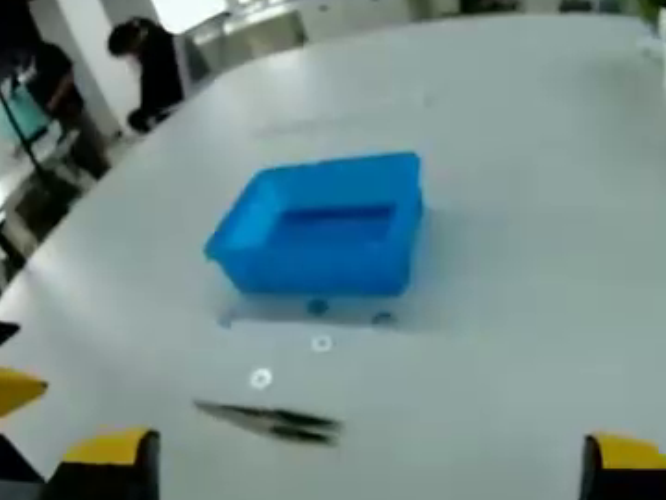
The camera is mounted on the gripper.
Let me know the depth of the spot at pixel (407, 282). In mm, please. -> 287 mm
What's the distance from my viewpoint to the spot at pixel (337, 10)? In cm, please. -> 227.0 cm
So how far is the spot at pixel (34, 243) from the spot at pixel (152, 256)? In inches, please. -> 101.1 in
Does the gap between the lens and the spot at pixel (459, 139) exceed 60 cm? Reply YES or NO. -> NO
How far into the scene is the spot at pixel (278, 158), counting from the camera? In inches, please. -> 20.6 in
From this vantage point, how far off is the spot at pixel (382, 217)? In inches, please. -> 14.0 in
